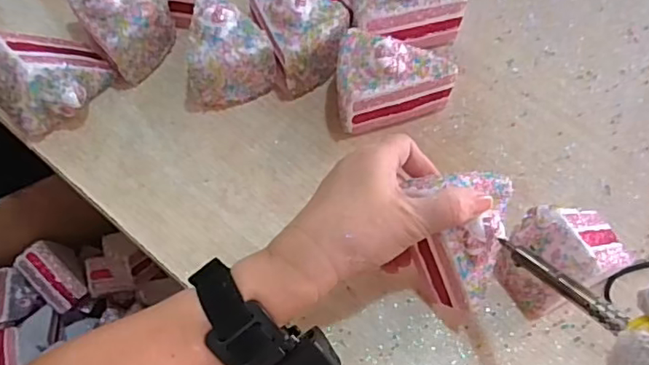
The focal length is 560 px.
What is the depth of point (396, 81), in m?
0.403
